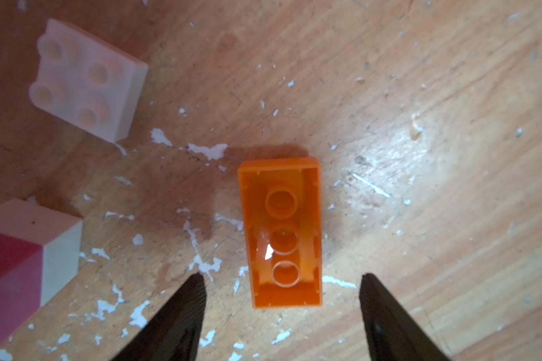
Tell me how to nudge the arm so it's aiming right at the white two-by-two brick seen at <88, 81>.
1) left by 7cm; down by 7cm
2) right by 7cm; up by 7cm
3) left by 7cm; up by 7cm
4) right by 7cm; down by 7cm
Answer:
3)
Robot self-check: advance 1cm in gripper direction; still short of the white two-by-two brick seen at <88, 81>?
1) Yes
2) No
Answer:
1)
distance from fingertips to the orange lego brick seen at <281, 232>?
Answer:
2cm
